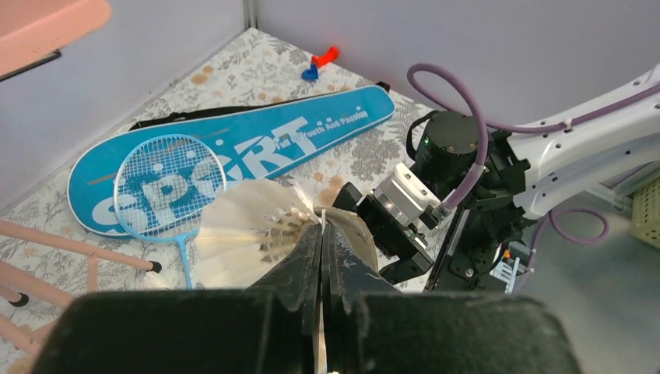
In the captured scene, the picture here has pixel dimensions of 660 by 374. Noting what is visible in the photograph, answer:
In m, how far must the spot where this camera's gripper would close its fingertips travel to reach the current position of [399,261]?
0.217

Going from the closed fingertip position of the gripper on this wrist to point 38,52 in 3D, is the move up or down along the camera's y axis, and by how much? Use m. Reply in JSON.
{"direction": "up", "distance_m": 0.112}

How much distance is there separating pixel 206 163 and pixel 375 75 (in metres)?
0.494

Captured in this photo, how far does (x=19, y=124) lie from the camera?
21.76 inches

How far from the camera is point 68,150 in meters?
0.649

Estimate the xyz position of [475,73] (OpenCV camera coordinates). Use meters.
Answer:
(0.323, -0.262, 0.746)

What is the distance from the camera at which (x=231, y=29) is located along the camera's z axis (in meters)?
0.902

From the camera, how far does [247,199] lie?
169 millimetres

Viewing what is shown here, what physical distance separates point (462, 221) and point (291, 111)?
1.450ft

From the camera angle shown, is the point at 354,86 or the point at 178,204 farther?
the point at 354,86

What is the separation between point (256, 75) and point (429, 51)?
0.421 meters

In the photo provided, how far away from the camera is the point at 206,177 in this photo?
2.146ft

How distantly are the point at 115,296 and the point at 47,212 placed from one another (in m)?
0.745

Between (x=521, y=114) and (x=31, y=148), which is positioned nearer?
(x=31, y=148)

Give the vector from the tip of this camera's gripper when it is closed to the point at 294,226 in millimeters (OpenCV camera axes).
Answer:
(-15, -2, 3)

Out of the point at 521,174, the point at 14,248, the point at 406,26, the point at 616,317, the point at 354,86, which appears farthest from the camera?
the point at 354,86

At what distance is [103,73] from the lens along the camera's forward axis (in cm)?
63.7

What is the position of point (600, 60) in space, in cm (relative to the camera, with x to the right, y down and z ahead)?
(49.5, -24.0, 60.9)

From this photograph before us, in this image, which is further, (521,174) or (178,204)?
(178,204)

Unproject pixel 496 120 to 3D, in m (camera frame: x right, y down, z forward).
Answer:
(0.397, -0.169, 0.800)

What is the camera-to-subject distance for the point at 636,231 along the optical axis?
2.282 feet

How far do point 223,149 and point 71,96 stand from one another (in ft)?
0.923

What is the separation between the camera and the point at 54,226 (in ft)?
1.911

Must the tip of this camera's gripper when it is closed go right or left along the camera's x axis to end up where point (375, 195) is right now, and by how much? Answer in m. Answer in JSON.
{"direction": "right", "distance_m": 0.041}

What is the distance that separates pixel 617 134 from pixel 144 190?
2.335ft

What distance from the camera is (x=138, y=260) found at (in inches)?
20.08

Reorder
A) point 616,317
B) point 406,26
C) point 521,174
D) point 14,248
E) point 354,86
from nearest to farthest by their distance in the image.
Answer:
point 521,174, point 14,248, point 616,317, point 406,26, point 354,86
